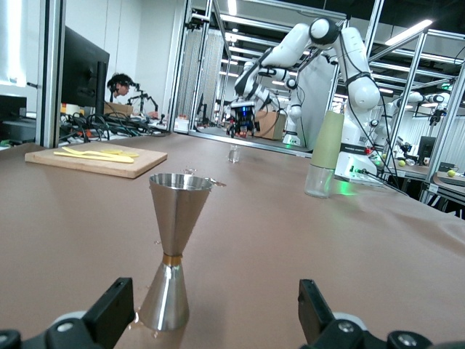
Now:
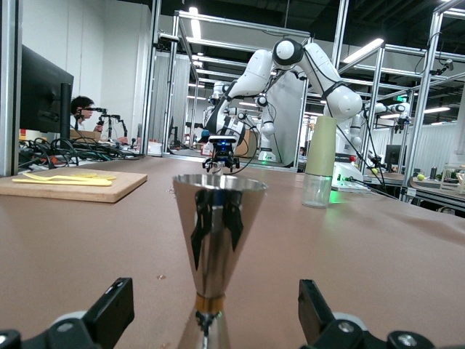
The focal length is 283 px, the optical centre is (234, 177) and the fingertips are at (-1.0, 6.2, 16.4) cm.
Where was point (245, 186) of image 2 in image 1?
[199, 185]
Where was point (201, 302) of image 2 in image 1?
[166, 258]
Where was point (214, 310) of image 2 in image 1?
[174, 264]
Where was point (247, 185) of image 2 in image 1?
[201, 184]
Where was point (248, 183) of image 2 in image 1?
[202, 182]
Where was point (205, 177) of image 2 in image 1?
[174, 176]
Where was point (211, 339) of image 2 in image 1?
[170, 282]
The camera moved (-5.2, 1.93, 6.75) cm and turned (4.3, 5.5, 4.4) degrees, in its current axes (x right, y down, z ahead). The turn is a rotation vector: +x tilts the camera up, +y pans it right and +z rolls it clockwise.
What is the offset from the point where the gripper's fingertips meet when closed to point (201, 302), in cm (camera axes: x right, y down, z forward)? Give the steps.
Same point in image 1: (166, 258)
Lens distortion: small
Without the rotation = (166, 258) rotated by (-4.3, -5.5, -4.4) degrees = (142, 291)
Shift in x = 142 - 201 = -59 px
Pixels from centre = 142 - 234 = -92 px
Depth = (focal length × move right - pixels from centre × move ahead) / shift = (283 × (-5.2) - (-92) × 6.75) / (-59) = (-1471.6 - (-621)) / (-59) = -850.6 / (-59) = 14.4 cm
Right of the camera = (x - centre x) × depth / focal length = (201 - 234) × 14.4 / 283 = -1.7 cm
Down from the camera = (y - centre y) × depth / focal length = (302 - 177) × 14.4 / 283 = 6.4 cm
Offset = (right, down, depth) - fingertips = (-1.7, 6.4, 14.4) - (-1.0, 6.2, 16.4) = (-0.7, 0.2, -2.0) cm
If I closed now, would that point be between the fingertips? yes
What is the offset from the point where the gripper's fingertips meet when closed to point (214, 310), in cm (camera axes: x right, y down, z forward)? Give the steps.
Same point in image 1: (174, 264)
Lens distortion: small
Without the rotation = (174, 264) rotated by (-4.3, -5.5, -4.4) degrees = (151, 296)
Shift in x = 151 - 214 = -63 px
Pixels from centre = 151 - 234 = -83 px
Depth = (focal length × move right - pixels from centre × move ahead) / shift = (283 × (-5.2) - (-83) × 6.75) / (-63) = (-1471.6 - (-560.25)) / (-63) = -911.35 / (-63) = 14.5 cm
Right of the camera = (x - centre x) × depth / focal length = (214 - 234) × 14.5 / 283 = -1.0 cm
Down from the camera = (y - centre y) × depth / focal length = (310 - 177) × 14.5 / 283 = 6.8 cm
Offset = (right, down, depth) - fingertips = (-1.0, 6.8, 14.5) - (-1.0, 6.2, 16.4) = (0.0, 0.6, -1.9) cm
If I closed now, would that point be between the fingertips? yes
